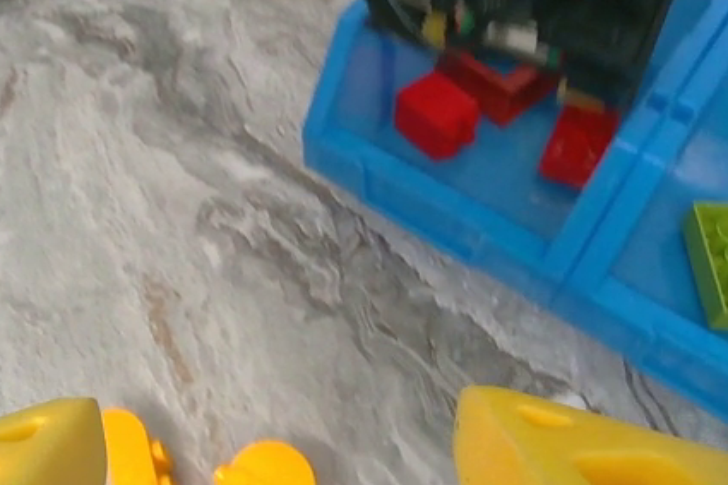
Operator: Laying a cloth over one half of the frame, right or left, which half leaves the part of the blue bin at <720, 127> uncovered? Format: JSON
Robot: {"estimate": "left"}
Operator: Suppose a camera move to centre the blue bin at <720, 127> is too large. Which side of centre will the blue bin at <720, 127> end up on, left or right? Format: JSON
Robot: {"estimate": "left"}
